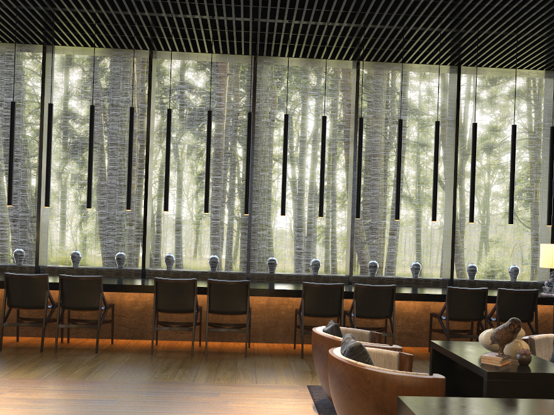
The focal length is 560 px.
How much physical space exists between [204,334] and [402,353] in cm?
360

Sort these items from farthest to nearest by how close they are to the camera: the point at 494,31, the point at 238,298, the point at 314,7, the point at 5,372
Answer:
the point at 494,31 > the point at 314,7 > the point at 238,298 > the point at 5,372

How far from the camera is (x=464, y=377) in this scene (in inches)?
168

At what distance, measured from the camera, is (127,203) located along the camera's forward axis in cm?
680

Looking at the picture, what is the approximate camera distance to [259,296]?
646cm

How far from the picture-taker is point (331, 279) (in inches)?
320

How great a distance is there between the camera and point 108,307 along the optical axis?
243 inches

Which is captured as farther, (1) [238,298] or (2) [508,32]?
(2) [508,32]

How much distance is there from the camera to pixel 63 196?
68.0 feet

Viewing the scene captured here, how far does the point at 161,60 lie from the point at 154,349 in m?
4.24

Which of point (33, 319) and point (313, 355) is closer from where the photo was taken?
point (313, 355)

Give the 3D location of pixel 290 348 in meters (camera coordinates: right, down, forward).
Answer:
(0.16, 1.67, 6.51)

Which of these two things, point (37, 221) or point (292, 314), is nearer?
point (292, 314)

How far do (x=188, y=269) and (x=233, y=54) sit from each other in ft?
10.4

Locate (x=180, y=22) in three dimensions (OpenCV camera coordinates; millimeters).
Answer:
(-1294, -2486, 7651)

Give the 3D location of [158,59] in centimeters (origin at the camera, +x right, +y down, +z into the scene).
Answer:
(-171, -214, 818)

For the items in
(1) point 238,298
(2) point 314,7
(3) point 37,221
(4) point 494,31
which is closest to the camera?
(1) point 238,298

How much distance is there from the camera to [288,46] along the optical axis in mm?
7740

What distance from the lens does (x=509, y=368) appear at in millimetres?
3391

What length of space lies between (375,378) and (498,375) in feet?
2.86

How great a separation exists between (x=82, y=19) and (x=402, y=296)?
17.6 feet

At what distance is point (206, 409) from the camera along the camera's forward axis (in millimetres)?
4029

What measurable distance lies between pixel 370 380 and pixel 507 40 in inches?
230
